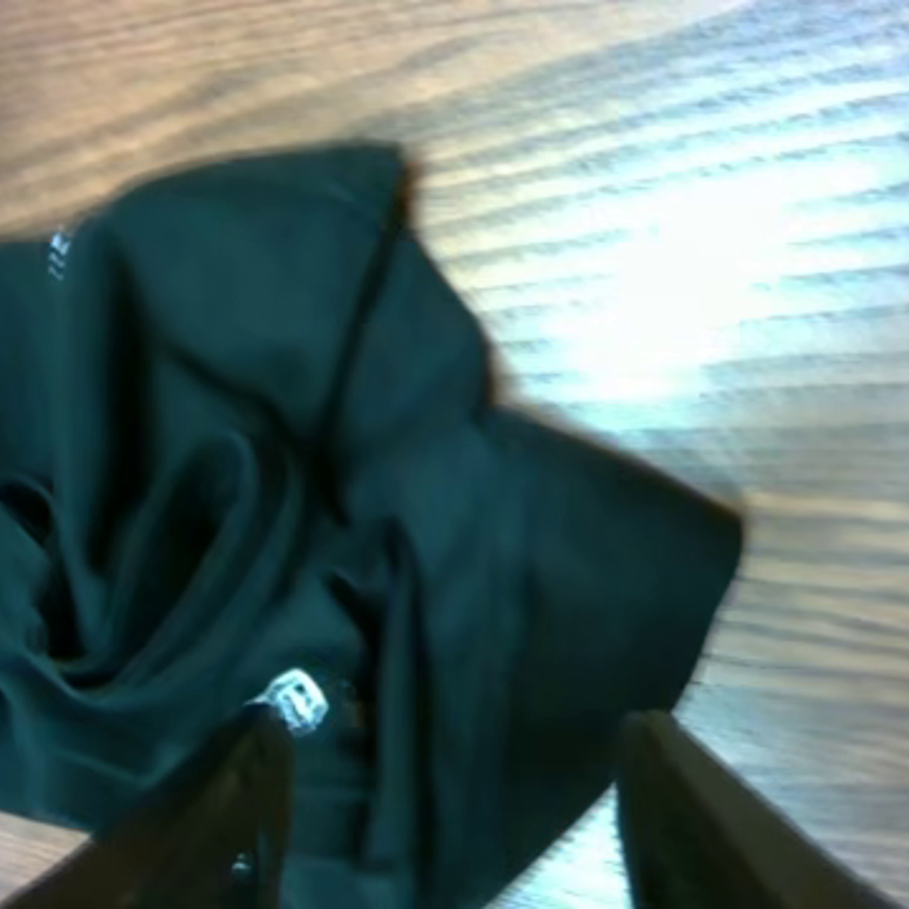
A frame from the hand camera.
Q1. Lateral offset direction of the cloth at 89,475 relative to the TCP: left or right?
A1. Left.

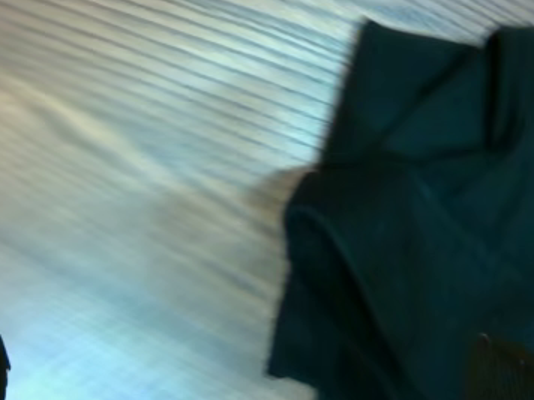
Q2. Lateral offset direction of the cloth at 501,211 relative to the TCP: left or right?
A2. Right.

